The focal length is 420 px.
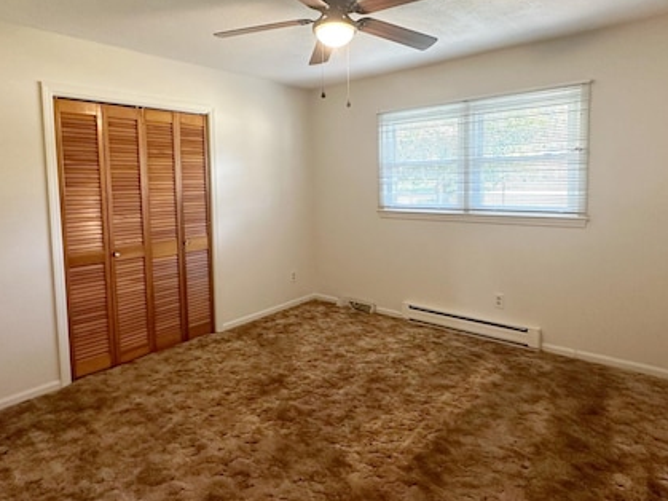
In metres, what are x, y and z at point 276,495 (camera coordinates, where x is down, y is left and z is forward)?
(1.11, 0.27, 2.04)

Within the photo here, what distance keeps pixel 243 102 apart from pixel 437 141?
6.41ft

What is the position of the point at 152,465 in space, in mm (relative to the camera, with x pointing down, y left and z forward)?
(1086, 940, 2254)

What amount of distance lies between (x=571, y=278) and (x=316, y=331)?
223cm

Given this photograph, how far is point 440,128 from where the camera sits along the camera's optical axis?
3.86 metres

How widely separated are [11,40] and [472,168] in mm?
3602

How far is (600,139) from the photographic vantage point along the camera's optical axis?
120 inches

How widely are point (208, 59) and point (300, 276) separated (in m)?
2.56

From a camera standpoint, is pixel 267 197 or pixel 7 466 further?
pixel 267 197

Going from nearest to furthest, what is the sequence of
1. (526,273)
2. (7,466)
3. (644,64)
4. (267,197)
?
(7,466)
(644,64)
(526,273)
(267,197)

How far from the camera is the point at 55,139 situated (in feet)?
9.23

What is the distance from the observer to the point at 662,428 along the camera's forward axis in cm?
250

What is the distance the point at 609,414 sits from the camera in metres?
2.64

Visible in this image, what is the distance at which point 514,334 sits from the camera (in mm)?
3646

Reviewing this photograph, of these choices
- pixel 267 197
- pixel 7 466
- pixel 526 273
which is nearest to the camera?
pixel 7 466

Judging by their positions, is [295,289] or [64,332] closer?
[64,332]

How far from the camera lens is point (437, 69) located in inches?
148

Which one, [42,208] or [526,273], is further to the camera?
[526,273]

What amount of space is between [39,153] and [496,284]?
3.71 m

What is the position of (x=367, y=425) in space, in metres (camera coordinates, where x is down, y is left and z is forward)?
(1.01, -0.19, 2.59)

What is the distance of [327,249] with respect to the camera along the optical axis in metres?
4.93

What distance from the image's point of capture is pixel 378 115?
13.8 ft

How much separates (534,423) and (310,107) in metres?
3.76
